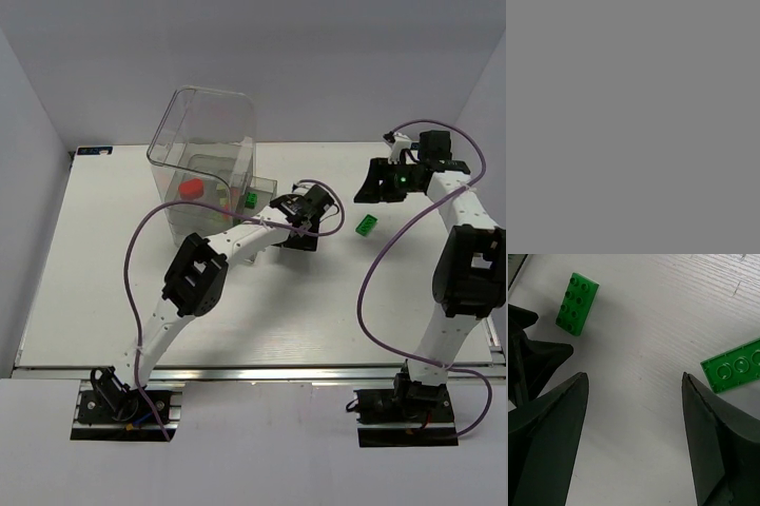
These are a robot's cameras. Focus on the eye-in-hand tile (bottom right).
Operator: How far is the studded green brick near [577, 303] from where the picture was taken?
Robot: 303 millimetres.
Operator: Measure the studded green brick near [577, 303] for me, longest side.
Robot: 64 millimetres.
